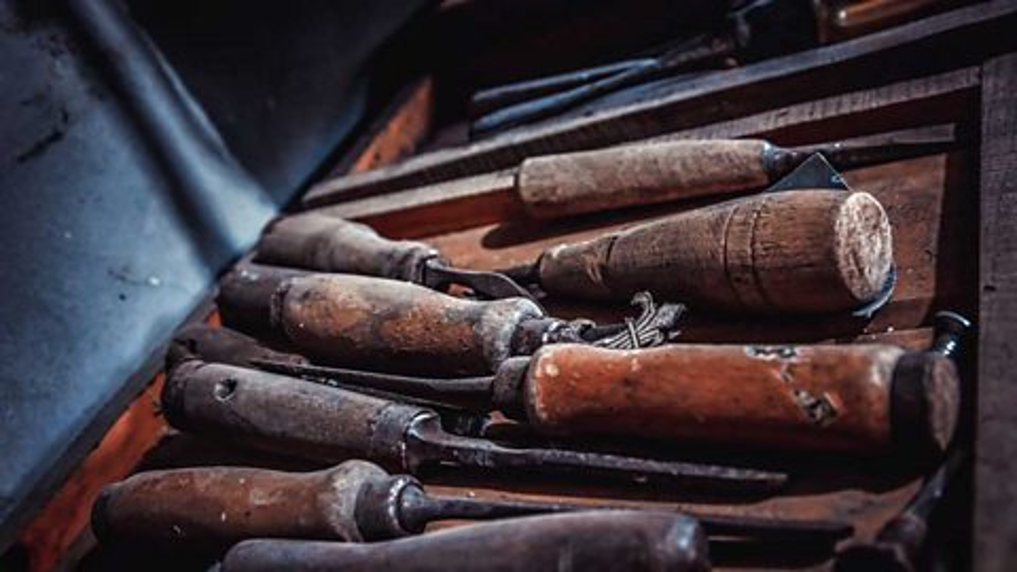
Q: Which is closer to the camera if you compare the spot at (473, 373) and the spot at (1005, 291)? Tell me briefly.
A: The closer one is the spot at (1005, 291).
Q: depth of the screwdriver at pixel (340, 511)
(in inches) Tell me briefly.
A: Close to 17.6 inches.
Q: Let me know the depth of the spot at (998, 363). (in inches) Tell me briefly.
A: It's 16.2 inches away.
